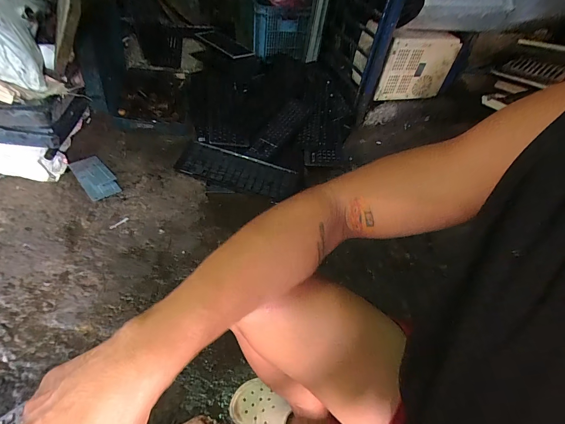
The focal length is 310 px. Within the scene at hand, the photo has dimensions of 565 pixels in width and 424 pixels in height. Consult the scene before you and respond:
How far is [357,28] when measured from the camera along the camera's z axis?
163.9cm

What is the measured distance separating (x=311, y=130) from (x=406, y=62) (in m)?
0.50

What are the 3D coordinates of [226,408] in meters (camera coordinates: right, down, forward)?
(-0.120, 0.418, 0.651)

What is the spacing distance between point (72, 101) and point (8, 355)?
29.99 inches

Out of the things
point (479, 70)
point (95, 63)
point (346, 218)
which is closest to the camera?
point (346, 218)

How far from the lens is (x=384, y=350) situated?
1.284 feet

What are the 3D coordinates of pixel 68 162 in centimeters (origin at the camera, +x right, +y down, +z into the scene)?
(-76.8, -17.7, 109.4)

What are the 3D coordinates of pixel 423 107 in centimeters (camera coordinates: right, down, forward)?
(67.3, -49.7, 145.5)

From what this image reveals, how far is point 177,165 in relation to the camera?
1131 millimetres

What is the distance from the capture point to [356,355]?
37.8 centimetres

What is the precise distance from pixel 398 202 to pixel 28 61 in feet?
3.79

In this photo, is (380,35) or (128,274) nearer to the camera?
(128,274)

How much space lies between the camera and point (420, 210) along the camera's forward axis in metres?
0.27

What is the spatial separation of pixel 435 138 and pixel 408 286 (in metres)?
0.95

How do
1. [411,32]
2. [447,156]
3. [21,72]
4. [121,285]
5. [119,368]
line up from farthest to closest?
[411,32], [21,72], [121,285], [447,156], [119,368]

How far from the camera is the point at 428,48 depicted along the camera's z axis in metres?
1.27

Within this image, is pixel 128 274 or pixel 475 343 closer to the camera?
pixel 475 343

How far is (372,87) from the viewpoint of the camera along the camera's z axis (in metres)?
1.32

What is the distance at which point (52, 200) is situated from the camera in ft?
3.25

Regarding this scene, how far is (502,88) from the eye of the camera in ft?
4.82

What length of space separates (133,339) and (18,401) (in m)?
0.64

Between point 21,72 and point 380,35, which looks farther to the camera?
point 380,35

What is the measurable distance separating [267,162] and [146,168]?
443mm
